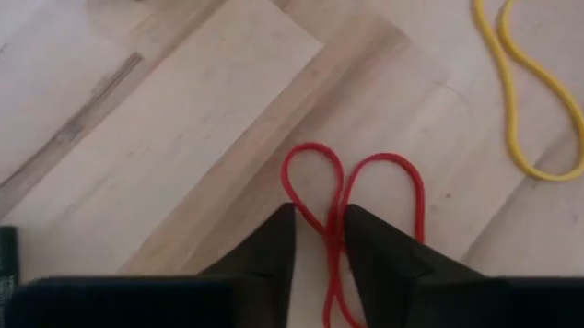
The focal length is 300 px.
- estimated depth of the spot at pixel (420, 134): 0.11 metres.
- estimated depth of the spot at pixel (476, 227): 0.10 metres.
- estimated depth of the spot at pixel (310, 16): 0.11 metres.
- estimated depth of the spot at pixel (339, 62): 0.11 metres.
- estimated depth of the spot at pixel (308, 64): 0.11 metres.
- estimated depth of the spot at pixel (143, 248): 0.10 metres.
